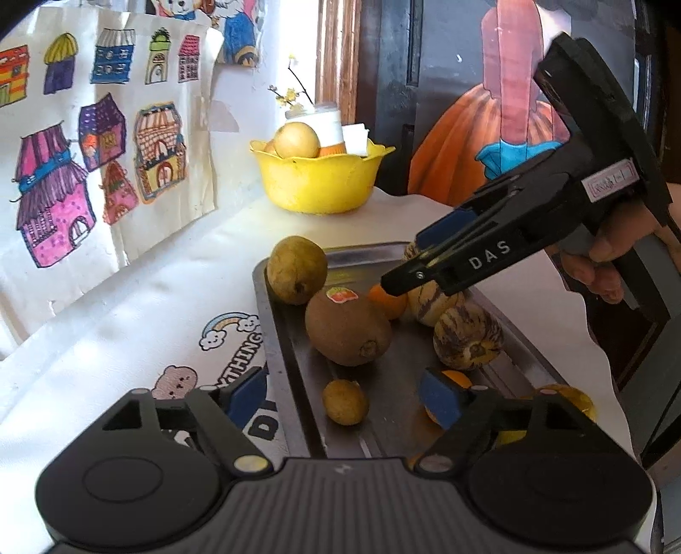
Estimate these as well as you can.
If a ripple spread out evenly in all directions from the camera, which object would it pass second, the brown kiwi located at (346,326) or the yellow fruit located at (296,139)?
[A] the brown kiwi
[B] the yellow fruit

B

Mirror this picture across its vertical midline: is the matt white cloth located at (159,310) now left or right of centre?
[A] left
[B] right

B

